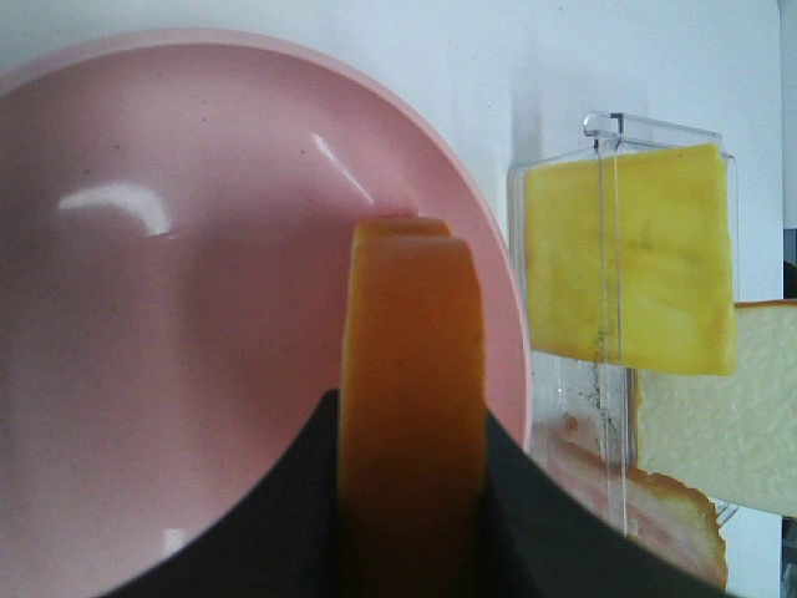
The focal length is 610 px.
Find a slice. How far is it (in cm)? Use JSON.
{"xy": [414, 410], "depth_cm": 8.1}
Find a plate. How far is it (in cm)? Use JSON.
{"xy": [192, 173], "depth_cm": 16.0}
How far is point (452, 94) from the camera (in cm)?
24.3
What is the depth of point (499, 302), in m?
0.219
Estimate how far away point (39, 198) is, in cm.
13.4
